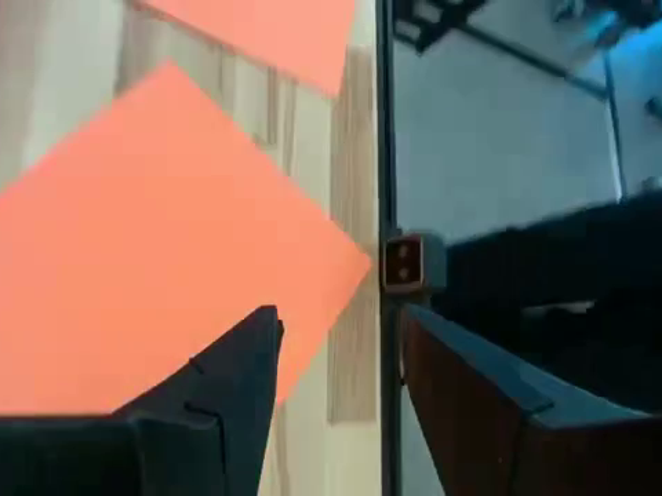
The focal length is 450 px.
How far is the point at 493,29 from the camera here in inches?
74.32

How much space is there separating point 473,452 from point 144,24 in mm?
367

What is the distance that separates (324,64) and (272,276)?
0.206m

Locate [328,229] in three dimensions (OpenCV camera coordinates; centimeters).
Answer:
(-0.3, -1.6, 38.3)

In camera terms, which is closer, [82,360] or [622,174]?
[82,360]

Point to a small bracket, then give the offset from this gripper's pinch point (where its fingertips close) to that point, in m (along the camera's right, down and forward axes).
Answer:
[407, 262], offset (0.058, -0.008, 0.258)

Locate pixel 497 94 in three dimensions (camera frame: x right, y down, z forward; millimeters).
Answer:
(668, -622, 1849)

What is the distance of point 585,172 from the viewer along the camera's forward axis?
205.3cm

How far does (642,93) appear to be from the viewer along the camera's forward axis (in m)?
2.414

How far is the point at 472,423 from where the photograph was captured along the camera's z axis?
73 millimetres

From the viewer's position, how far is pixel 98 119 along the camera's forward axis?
0.300 metres

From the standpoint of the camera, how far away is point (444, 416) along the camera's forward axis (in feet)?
0.270

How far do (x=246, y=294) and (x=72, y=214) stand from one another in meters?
0.131

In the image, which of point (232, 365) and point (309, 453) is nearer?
point (232, 365)

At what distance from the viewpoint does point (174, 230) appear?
31.4 cm

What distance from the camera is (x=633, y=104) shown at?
2.342 meters

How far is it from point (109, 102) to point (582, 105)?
2349 mm

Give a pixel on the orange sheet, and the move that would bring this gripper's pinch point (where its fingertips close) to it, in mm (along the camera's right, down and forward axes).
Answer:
[120,276], offset (-144, -1, 180)

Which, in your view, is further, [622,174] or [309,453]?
[622,174]
